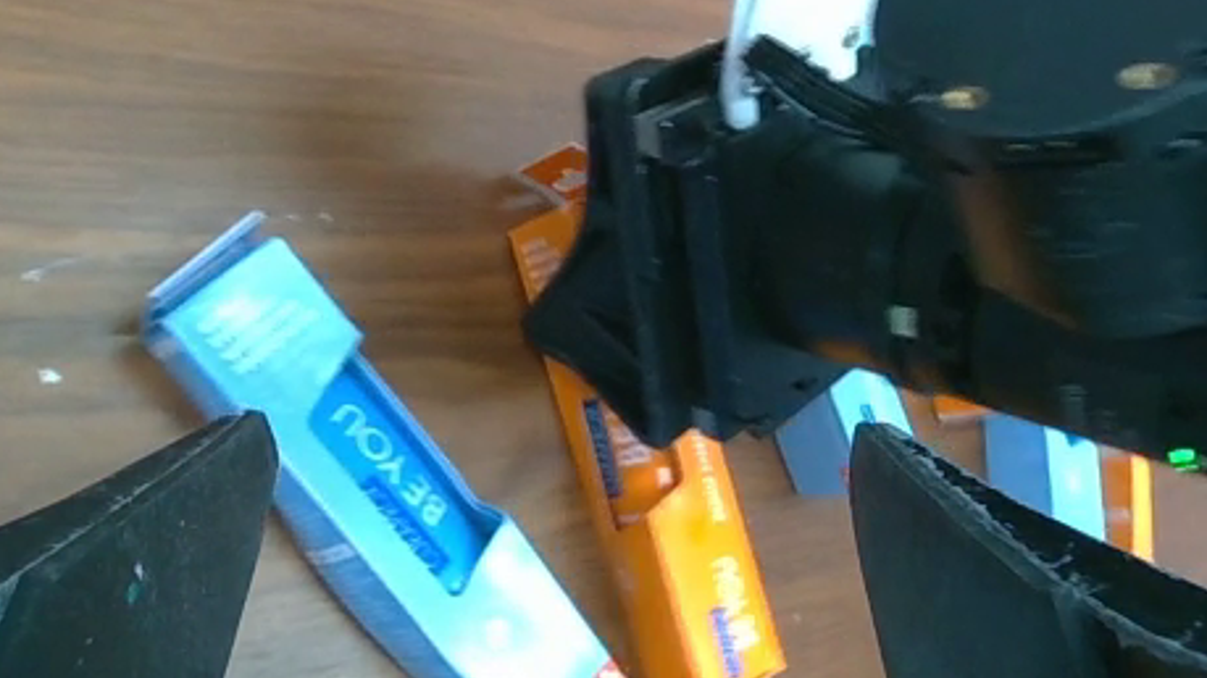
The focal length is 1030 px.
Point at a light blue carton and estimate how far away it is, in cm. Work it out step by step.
Position in the image: (429, 566)
Edge pixels: (313, 563), (444, 458)
Apparent span = √((444 − 313)² + (563 − 458)²) = 168 px
True span ≈ 4.5 cm
Depth = focal length × true span ÷ apparent span = 1030 × 4.5 ÷ 168 = 27.6 cm
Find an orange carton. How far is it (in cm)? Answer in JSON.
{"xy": [663, 505], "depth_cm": 31.3}
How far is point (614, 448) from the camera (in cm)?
32.5
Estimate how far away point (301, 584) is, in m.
0.28
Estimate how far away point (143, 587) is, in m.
0.10
